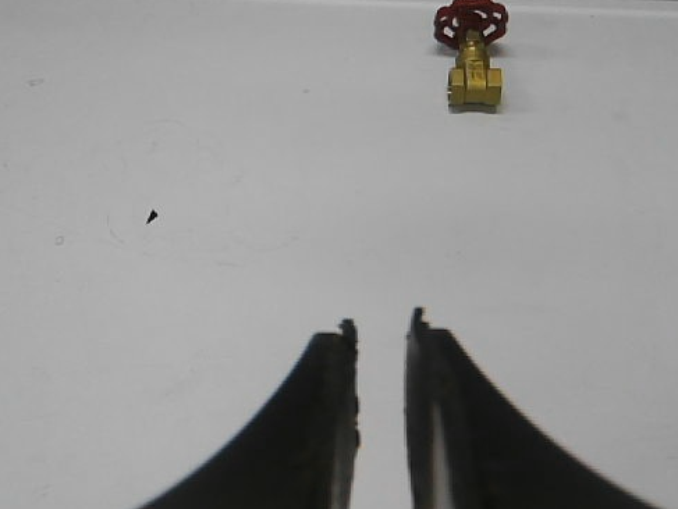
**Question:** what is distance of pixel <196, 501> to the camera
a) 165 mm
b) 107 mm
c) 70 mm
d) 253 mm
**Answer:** c) 70 mm

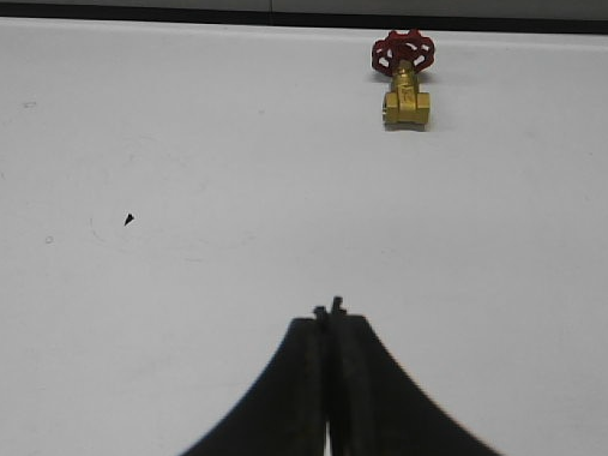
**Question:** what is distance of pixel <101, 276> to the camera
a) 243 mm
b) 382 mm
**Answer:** b) 382 mm

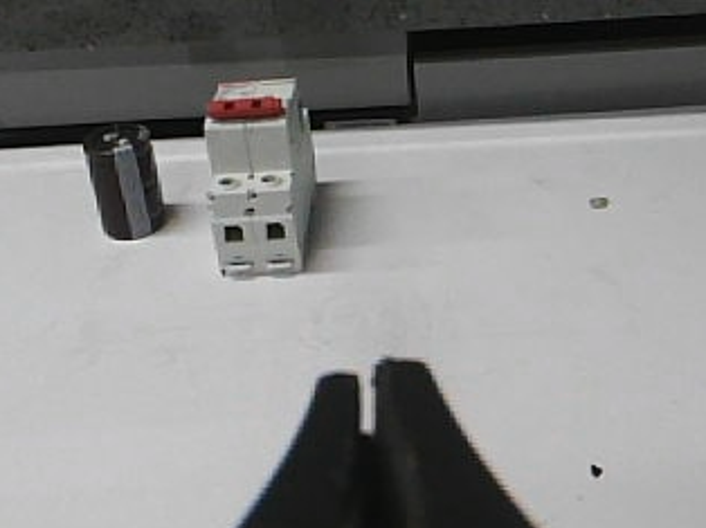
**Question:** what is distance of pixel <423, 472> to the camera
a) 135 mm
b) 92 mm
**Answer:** b) 92 mm

